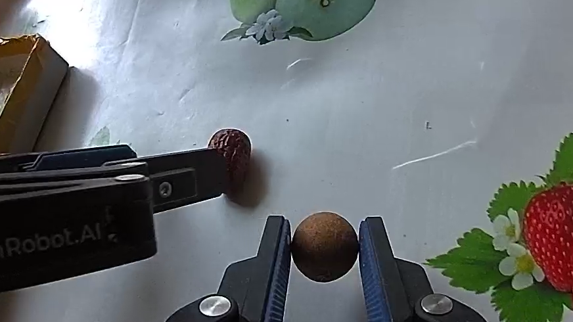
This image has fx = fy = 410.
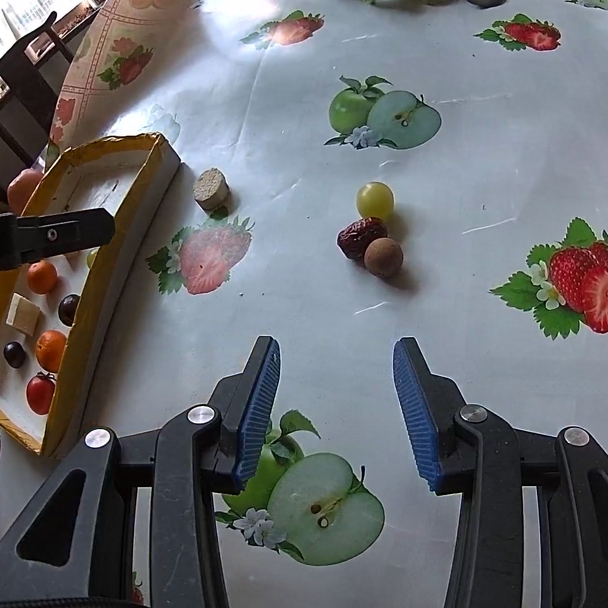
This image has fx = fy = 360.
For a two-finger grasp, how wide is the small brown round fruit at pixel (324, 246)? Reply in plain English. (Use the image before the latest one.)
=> Probably around 2.1 cm.
